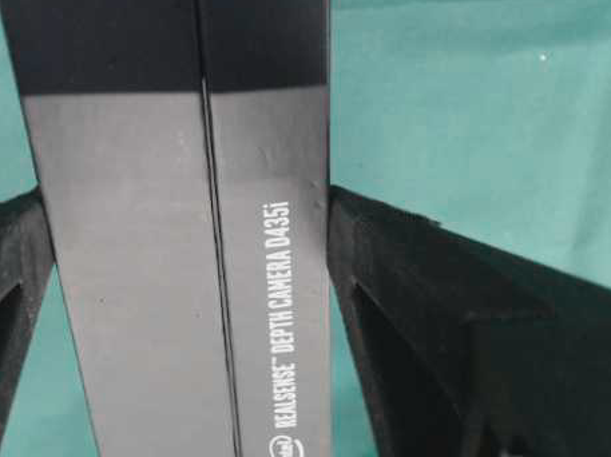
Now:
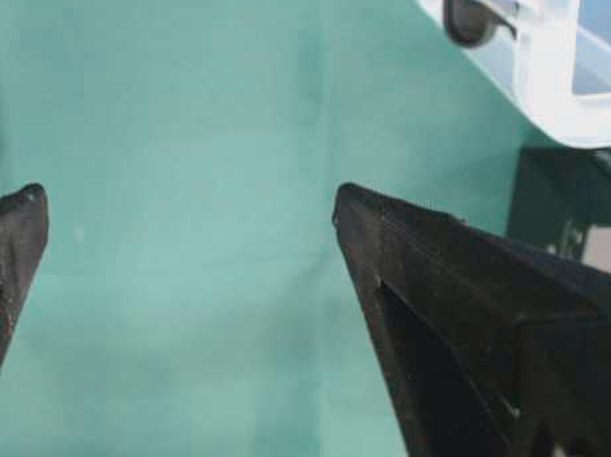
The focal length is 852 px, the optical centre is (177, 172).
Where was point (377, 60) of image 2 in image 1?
out of view
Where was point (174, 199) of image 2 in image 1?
out of view
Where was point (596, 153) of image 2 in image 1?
out of view
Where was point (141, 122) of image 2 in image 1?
out of view
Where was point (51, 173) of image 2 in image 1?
out of view
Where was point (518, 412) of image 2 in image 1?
on the gripper
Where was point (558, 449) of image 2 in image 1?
on the gripper
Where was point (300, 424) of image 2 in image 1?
out of view
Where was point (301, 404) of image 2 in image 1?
out of view
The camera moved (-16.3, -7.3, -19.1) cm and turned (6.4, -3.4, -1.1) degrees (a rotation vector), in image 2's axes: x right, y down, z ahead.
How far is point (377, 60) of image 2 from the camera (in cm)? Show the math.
Same point in image 1: out of view, so can't triangulate
Depth by eye: about 43.6 cm
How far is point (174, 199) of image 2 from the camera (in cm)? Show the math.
Same point in image 1: out of view, so can't triangulate
Depth by eye: about 46.7 cm
